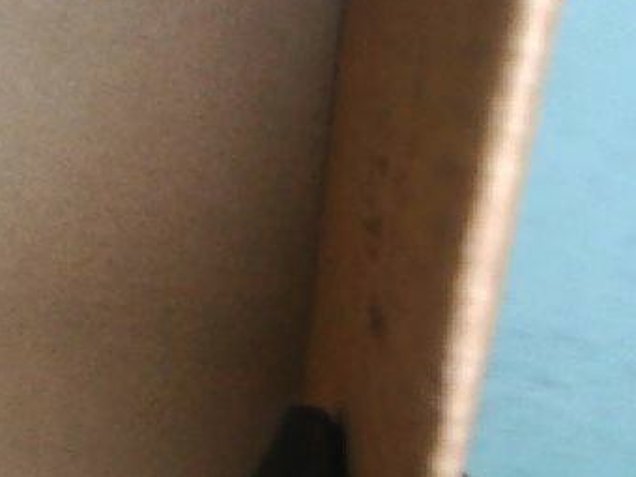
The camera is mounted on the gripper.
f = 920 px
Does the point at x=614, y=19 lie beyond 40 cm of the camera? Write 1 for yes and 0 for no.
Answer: 0
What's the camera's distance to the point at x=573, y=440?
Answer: ~19.2 cm
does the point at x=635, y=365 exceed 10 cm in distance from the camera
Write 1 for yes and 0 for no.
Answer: 1
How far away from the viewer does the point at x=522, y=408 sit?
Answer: ~18.9 cm
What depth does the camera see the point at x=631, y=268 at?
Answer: ~19.0 cm
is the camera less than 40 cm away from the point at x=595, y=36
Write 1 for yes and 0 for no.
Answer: 1
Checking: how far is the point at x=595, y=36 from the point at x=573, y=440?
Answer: ~8.3 cm
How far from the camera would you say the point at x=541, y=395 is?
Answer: ~19.0 cm
